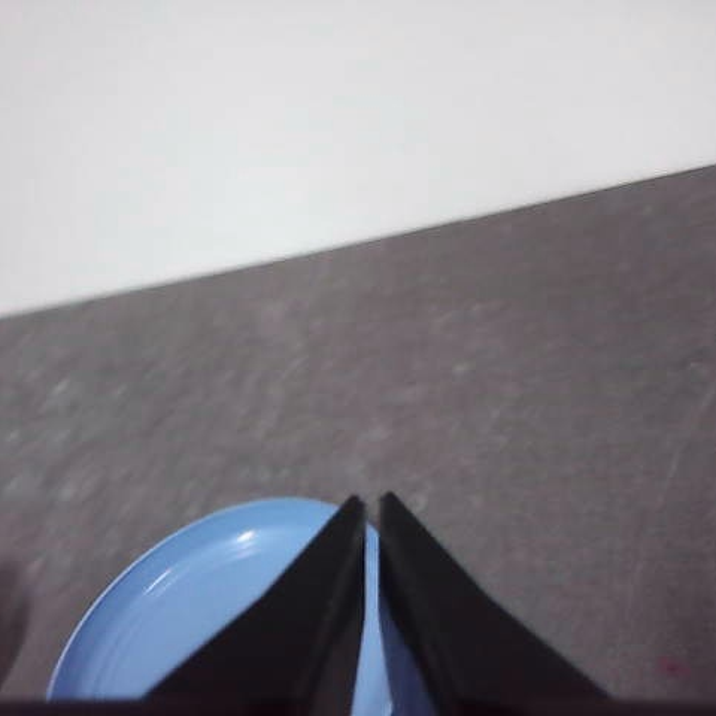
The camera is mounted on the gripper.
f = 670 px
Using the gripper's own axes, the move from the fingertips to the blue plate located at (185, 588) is 113 millimeters left, 212 millimeters down and 232 millimeters forward.
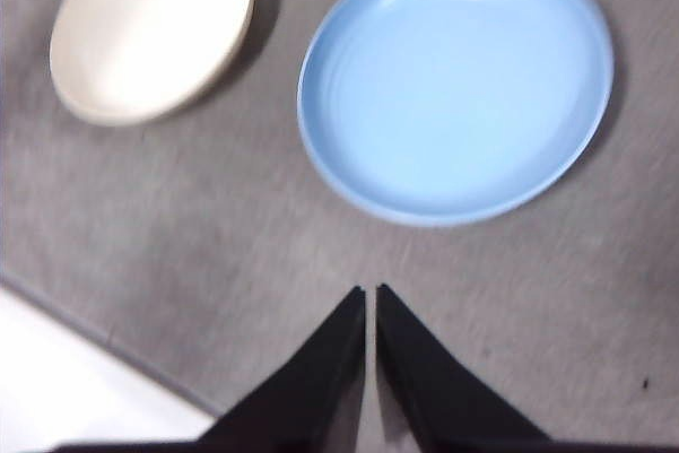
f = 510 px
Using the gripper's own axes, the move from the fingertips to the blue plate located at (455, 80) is 60 millimeters right, 10 millimeters up and 246 millimeters forward.
